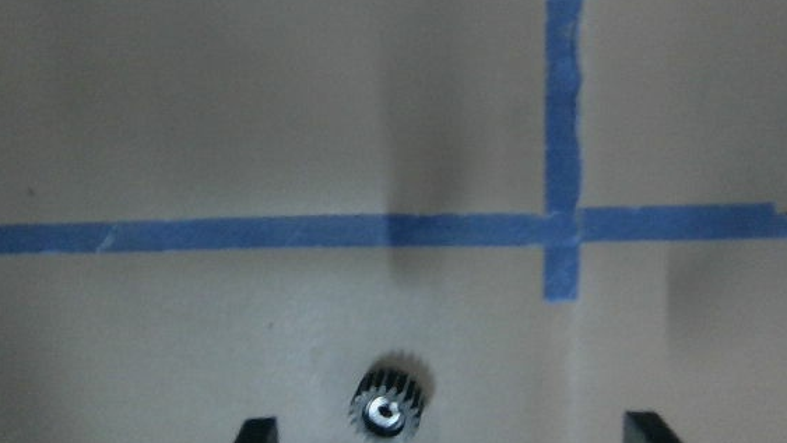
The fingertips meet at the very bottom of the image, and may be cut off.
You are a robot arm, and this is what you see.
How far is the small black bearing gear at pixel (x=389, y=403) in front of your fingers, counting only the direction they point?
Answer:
38 mm
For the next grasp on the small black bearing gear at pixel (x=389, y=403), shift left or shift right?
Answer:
left
